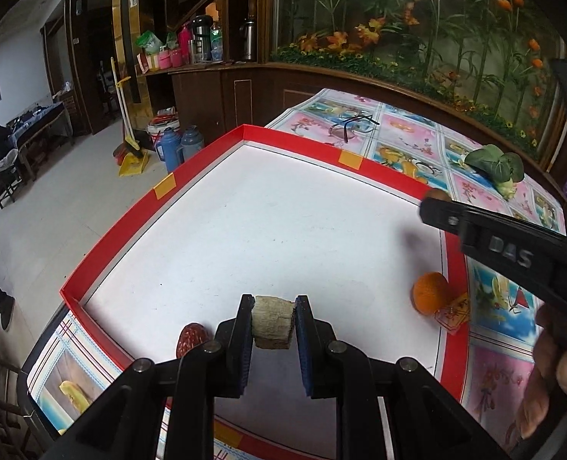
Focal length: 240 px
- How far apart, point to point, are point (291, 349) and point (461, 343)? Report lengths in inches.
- Roughly 4.6 in.
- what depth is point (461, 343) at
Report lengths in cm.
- Close to 11.0 cm.
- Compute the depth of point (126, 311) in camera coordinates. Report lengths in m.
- Point (126, 311) sits about 0.127 m away.
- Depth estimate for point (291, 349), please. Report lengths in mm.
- That's 126 mm.
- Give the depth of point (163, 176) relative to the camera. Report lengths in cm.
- It's roughly 152.2 cm from the lens.
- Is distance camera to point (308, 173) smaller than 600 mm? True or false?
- True
